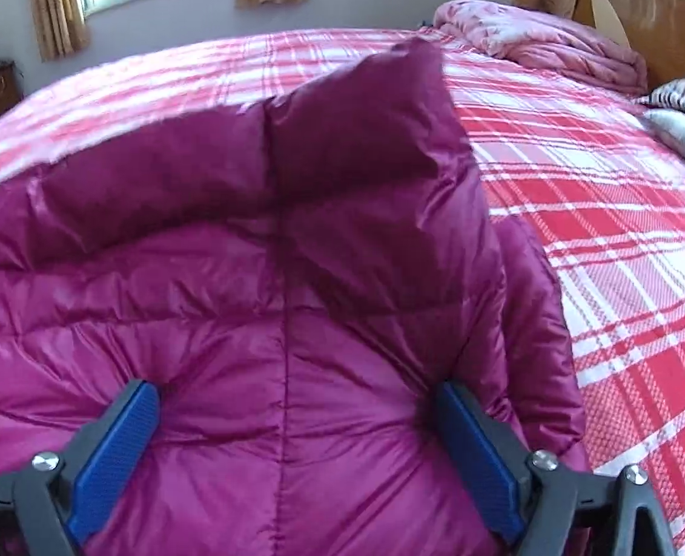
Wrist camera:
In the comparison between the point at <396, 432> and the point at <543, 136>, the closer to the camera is the point at <396, 432>.
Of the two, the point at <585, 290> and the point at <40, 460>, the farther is the point at <585, 290>.
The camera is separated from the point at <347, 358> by 11.3 centimeters.
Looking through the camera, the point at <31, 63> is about 132.5 centimeters away.
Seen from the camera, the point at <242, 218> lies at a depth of 13.2 centimeters.
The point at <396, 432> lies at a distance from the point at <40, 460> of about 9.6 centimeters.
